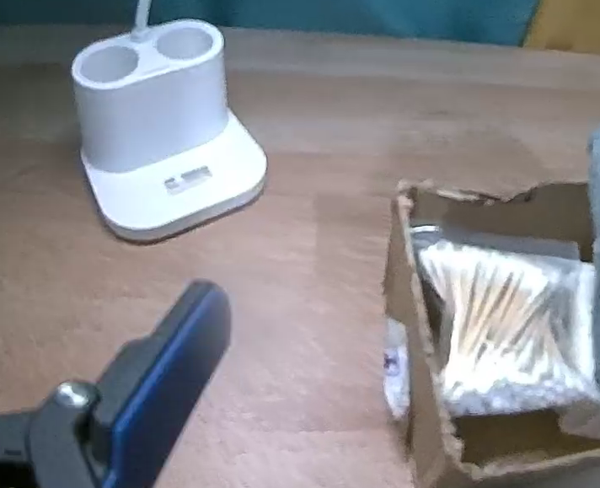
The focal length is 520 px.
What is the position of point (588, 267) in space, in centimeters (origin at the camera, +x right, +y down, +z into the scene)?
(13.9, 1.6, 22.5)

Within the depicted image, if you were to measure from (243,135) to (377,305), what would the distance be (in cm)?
13.5

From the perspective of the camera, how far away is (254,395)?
0.729 feet

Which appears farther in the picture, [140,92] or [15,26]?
[15,26]

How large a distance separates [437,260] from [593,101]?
0.933 ft

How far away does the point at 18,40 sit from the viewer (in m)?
0.402

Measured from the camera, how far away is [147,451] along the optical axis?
84mm

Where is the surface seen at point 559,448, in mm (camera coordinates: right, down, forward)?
(107, 96, 196)

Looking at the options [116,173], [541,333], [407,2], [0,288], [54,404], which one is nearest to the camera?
[54,404]

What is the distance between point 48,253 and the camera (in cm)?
26.3

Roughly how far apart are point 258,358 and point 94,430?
0.519ft

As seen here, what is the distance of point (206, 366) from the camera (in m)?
0.110

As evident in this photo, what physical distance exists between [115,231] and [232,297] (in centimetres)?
7.6

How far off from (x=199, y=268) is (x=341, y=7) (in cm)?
27.1

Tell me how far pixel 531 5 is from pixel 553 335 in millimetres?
351

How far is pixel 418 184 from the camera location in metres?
0.209

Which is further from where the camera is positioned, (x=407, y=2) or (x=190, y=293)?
(x=407, y=2)

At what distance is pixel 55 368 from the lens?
0.223 metres

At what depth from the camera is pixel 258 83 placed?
376mm

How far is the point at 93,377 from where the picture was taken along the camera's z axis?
0.729 feet

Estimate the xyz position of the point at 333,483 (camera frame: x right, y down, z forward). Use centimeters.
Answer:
(0.8, 9.9, 19.7)

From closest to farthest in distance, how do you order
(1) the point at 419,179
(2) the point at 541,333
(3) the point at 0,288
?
(2) the point at 541,333 → (3) the point at 0,288 → (1) the point at 419,179

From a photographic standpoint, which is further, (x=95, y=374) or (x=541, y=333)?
(x=95, y=374)
